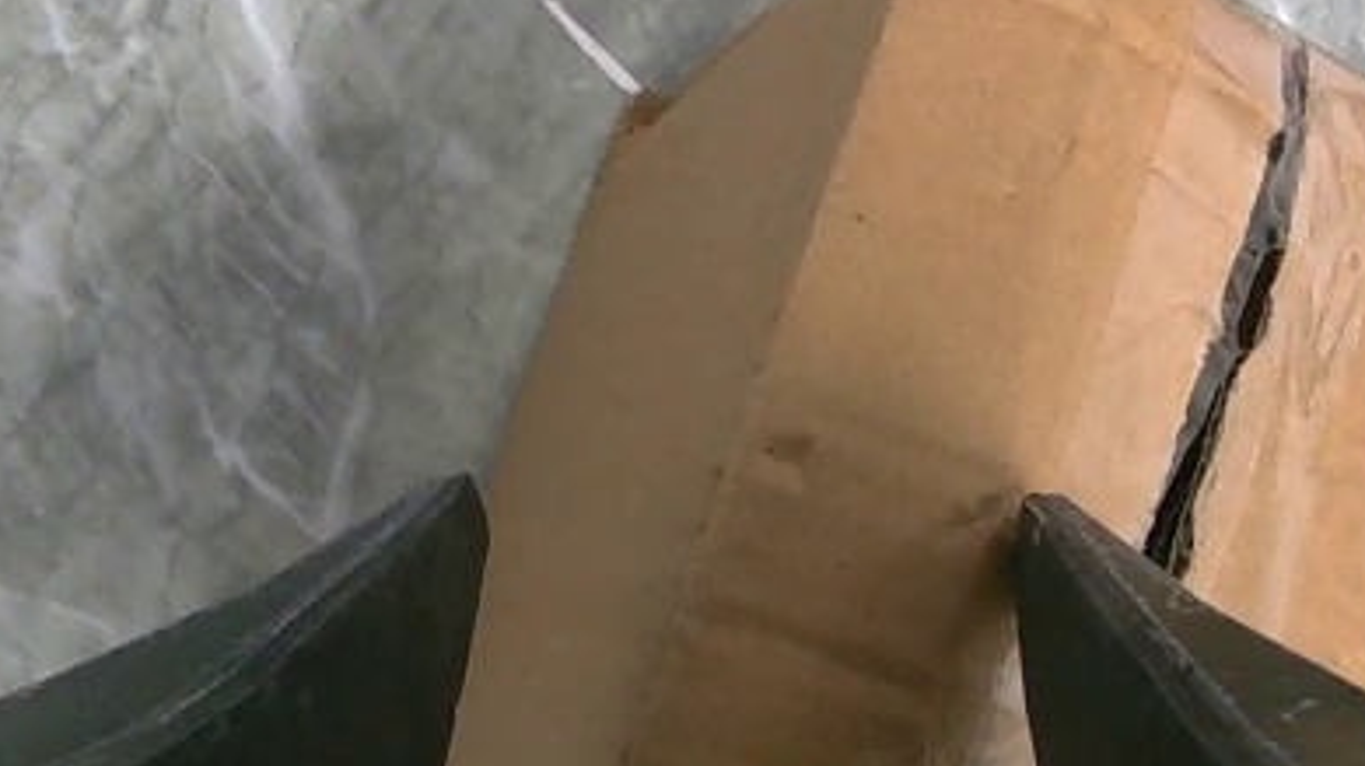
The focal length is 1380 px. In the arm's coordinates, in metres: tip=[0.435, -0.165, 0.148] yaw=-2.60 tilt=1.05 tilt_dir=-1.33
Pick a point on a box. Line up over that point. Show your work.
Box: pixel (897, 281)
Spot straight below the gripper: (742, 521)
Gap right in the image ≈ 0.016 m
Gap up in the image ≈ 0.027 m
Image right, in the arm's axes = (cos(yaw), sin(yaw)) = (cos(-2.60), sin(-2.60)) = (-0.857, -0.516)
Image up, in the arm's axes = (-sin(yaw), cos(yaw)) = (0.516, -0.857)
Move = gap right × image right + gap up × image up = 0.016 × (-0.857, -0.516) + 0.027 × (0.516, -0.857) = (0.000, -0.031) m
Goal = tip + move = (0.435, -0.165) + (0.000, -0.031) = (0.435, -0.196) m
Length of the move = √(0.000² + (-0.031)²) = 0.031 m
Lined up already (within 0.02 m)? 0.031 ≥ 0.02, so no
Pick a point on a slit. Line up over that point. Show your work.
Slit: pixel (1247, 295)
Spot straight below the gripper: (742, 521)
Gap right in the image ≈ 0.067 m
Gap up in the image ≈ 0.028 m
Image right, in the arm's axes = (cos(yaw), sin(yaw)) = (cos(-2.60), sin(-2.60)) = (-0.857, -0.516)
Image up, in the arm's axes = (-sin(yaw), cos(yaw)) = (0.516, -0.857)
Move = gap right × image right + gap up × image up = 0.067 × (-0.857, -0.516) + 0.028 × (0.516, -0.857) = (-0.043, -0.059) m
Goal = tip + move = (0.435, -0.165) + (-0.043, -0.059) = (0.392, -0.224) m
Length of the move = √((-0.043)² + (-0.059)²) = 0.073 m
Lined up already (within 0.02 m)? 0.073 ≥ 0.02, so no
